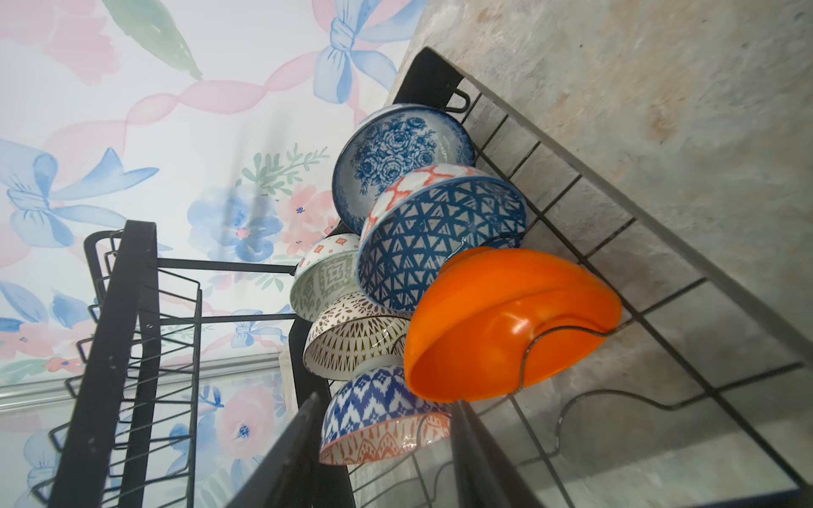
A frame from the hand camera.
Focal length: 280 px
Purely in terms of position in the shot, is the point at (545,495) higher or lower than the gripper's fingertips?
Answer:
Lower
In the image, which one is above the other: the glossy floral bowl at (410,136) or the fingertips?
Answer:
The glossy floral bowl at (410,136)
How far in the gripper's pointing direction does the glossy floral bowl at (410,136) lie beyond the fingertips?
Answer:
Approx. 21.1 cm
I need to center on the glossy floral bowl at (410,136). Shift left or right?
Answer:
Right
